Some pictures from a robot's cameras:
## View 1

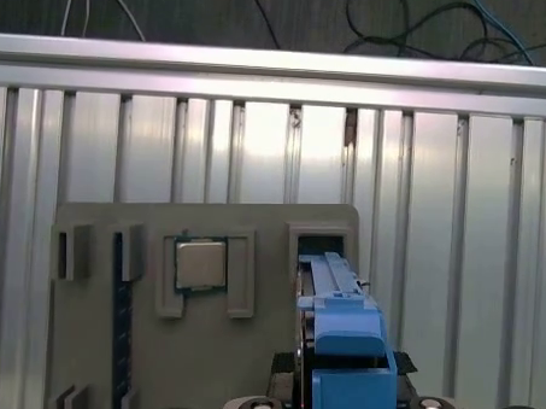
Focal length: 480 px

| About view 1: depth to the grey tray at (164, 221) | 0.325 m |
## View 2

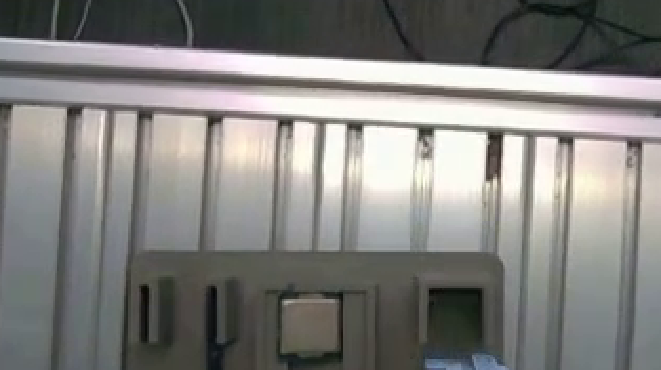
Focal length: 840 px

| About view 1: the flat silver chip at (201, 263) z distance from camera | 0.317 m |
